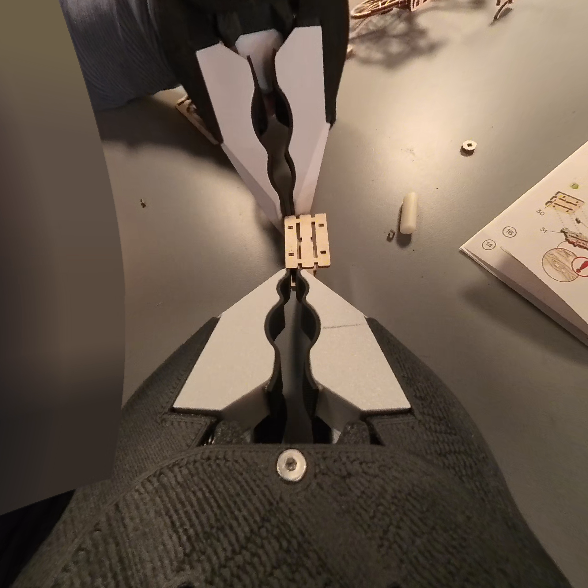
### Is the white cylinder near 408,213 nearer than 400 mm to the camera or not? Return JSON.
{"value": true}

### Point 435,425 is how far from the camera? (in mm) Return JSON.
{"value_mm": 61}

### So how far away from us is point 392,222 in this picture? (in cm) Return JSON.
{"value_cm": 16.9}

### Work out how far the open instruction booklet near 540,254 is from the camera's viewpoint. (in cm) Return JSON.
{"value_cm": 12.6}

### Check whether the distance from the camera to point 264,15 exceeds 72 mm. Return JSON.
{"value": true}

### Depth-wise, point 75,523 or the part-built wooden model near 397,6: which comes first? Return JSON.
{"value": "point 75,523"}

